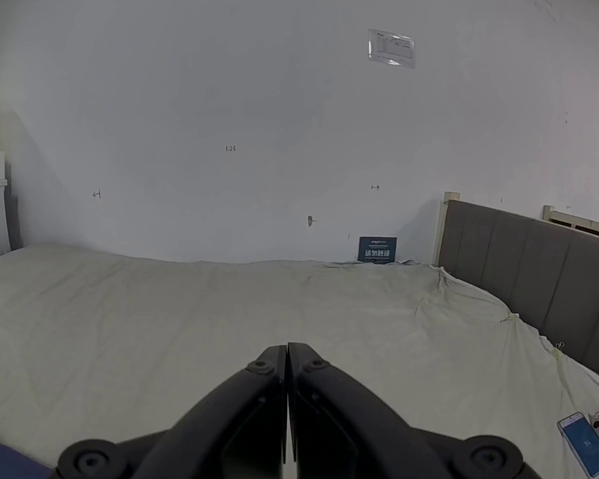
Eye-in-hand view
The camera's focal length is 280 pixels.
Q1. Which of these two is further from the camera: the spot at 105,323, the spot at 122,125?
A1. The spot at 122,125.

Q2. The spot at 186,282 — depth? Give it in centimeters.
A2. 88.2 cm.

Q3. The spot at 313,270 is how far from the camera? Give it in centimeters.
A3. 104.8 cm.

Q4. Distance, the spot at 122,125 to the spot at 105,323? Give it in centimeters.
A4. 88.5 cm.

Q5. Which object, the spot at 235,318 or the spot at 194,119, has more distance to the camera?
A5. The spot at 194,119.

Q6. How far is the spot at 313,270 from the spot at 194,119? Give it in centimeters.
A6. 77.8 cm.

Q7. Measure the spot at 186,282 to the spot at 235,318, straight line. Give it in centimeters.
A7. 29.6 cm.

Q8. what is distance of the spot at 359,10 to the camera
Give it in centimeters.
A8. 94.7 cm.

